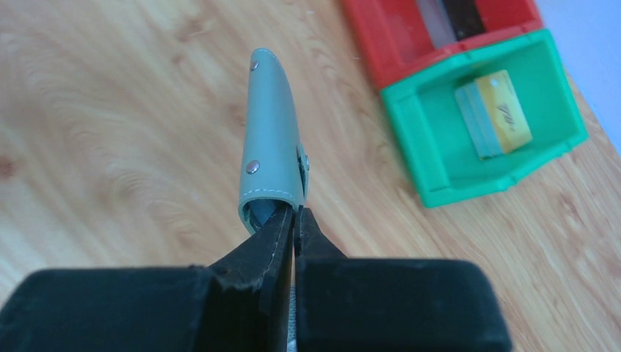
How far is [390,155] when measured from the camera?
1.056 ft

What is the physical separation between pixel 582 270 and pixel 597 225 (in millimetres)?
72

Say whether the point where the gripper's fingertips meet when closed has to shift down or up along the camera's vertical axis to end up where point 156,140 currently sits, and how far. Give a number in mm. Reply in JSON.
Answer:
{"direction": "up", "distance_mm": 44}

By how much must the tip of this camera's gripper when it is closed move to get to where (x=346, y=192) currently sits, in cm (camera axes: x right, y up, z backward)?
(4.3, 0.1, -14.9)

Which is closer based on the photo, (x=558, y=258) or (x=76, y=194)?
(x=76, y=194)

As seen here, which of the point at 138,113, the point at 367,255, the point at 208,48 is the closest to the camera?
the point at 138,113

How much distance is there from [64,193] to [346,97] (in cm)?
24.8

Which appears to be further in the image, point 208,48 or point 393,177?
point 393,177

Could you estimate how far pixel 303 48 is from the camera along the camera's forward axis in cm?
30.4

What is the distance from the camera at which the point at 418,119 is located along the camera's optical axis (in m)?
0.282

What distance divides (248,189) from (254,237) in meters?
0.030

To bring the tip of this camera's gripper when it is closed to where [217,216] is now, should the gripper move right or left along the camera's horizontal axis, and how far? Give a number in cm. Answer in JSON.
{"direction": "left", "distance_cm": 6.7}

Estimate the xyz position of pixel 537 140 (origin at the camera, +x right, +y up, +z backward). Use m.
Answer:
(0.252, 0.037, -0.340)

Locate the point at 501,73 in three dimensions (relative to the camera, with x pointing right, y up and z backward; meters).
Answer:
(0.216, 0.112, -0.346)

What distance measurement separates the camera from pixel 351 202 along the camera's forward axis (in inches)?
11.75

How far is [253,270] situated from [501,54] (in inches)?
12.53

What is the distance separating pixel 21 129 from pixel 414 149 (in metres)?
0.306

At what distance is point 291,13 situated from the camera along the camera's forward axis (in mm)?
305

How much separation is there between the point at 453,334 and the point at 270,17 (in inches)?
12.45

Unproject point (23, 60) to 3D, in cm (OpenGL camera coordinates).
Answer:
(-20.3, 8.1, -22.3)

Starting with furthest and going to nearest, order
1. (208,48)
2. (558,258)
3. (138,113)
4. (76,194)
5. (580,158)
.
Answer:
(580,158), (558,258), (208,48), (138,113), (76,194)

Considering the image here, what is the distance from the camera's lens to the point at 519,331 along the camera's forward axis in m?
0.351

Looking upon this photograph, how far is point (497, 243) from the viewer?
357 millimetres

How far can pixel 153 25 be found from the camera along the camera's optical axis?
257mm

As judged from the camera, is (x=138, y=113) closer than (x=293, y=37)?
Yes

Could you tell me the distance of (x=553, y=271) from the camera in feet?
1.258

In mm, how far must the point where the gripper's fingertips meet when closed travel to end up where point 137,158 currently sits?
157
